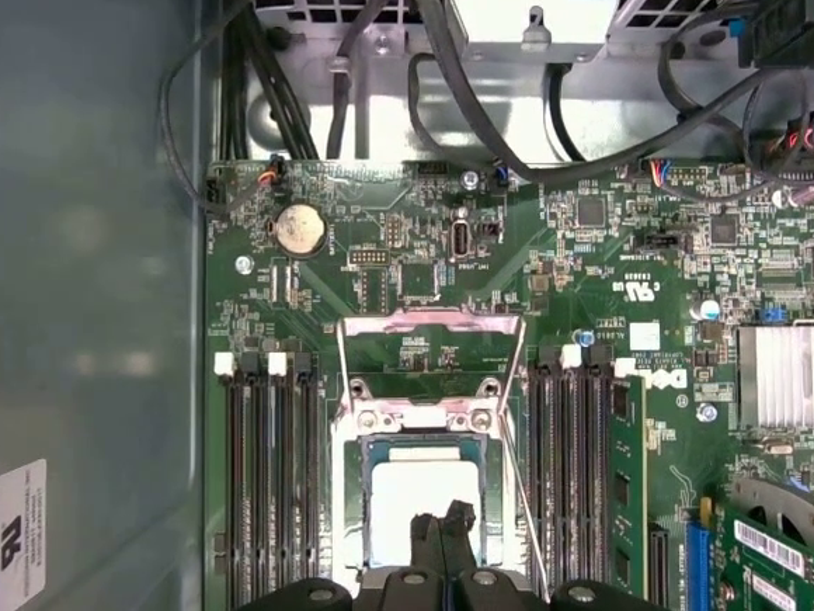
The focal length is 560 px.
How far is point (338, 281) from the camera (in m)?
0.23
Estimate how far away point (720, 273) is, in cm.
23.9
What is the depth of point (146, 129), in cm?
18.3
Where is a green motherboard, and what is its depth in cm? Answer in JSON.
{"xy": [597, 298], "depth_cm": 23.7}
